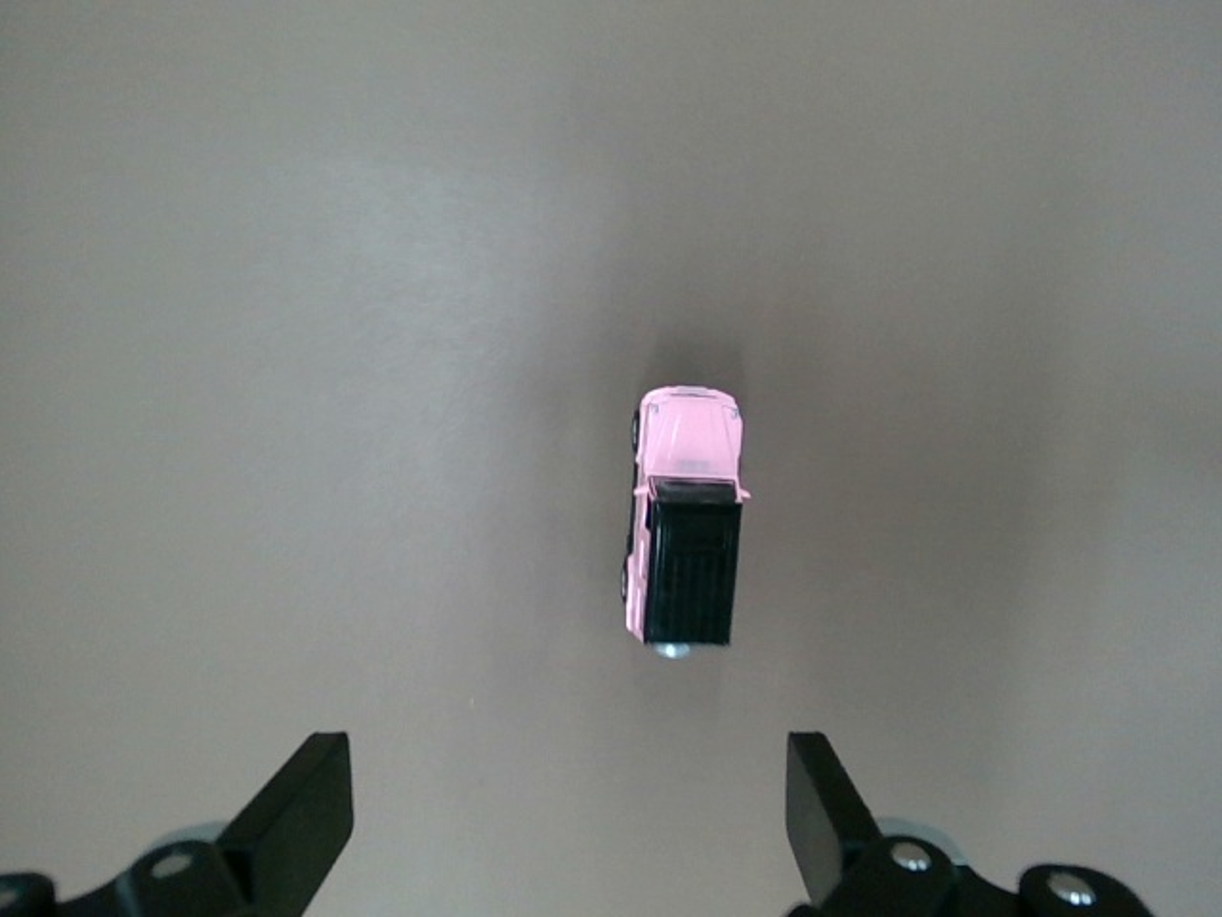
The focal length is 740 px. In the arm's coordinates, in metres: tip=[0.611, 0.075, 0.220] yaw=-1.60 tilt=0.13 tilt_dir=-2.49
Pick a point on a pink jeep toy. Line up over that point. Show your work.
Pink jeep toy: at (680, 564)
Going straight down, the gripper lands at: (562, 508)
Gap right in the image ≈ 0.055 m
Gap up in the image ≈ -0.017 m
Image right, in the arm's axes = (cos(yaw), sin(yaw)) = (cos(-1.60), sin(-1.60)) = (-0.029, -1.000)
Image up, in the arm's axes = (-sin(yaw), cos(yaw)) = (1.000, -0.029)
Move = gap right · image right + gap up · image up = 0.055 · (-0.029, -1.000) + (-0.017) · (1.000, -0.029) = (-0.019, -0.055) m
New position = tip + move = (0.611, 0.075) + (-0.019, -0.055) = (0.592, 0.020) m
Length of the move = √((-0.019)² + (-0.055)²) = 0.058 m
Lined up already (within 0.02 m)? 0.058 ≥ 0.02, so no
